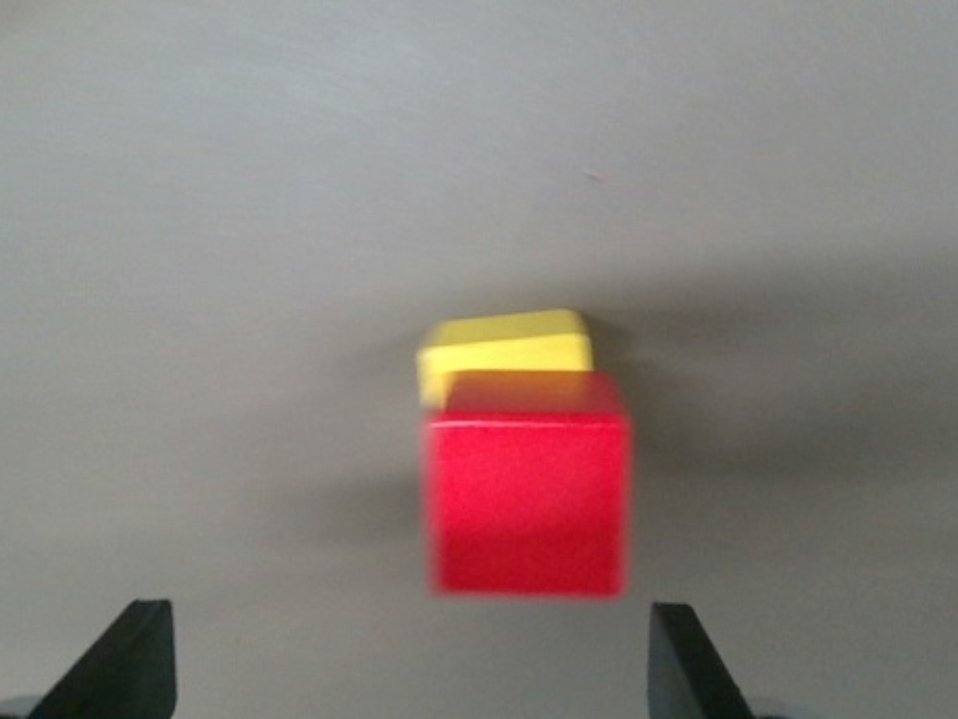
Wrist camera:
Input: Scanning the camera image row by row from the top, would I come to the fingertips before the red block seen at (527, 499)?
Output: nope
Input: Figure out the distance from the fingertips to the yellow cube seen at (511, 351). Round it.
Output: roughly 5in
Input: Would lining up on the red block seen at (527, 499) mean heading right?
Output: yep
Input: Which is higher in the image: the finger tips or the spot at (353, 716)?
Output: the finger tips
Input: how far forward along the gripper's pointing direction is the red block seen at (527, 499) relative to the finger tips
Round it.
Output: roughly 2in
